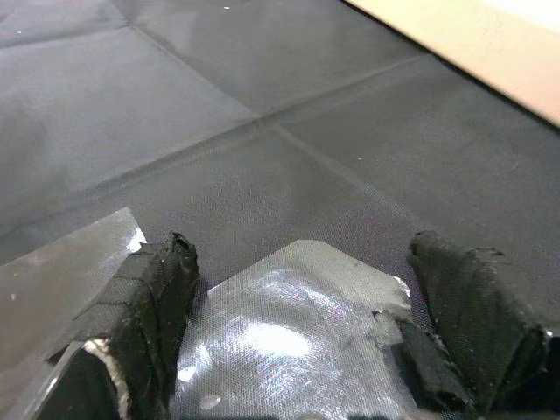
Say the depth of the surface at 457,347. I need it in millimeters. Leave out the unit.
78
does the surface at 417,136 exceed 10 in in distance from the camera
no
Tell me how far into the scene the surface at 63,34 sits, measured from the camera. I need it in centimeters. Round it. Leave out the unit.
25
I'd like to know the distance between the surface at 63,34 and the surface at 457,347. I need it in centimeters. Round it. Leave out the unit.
31
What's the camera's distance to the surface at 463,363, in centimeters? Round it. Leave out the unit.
8
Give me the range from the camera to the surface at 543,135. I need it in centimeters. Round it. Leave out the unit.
17
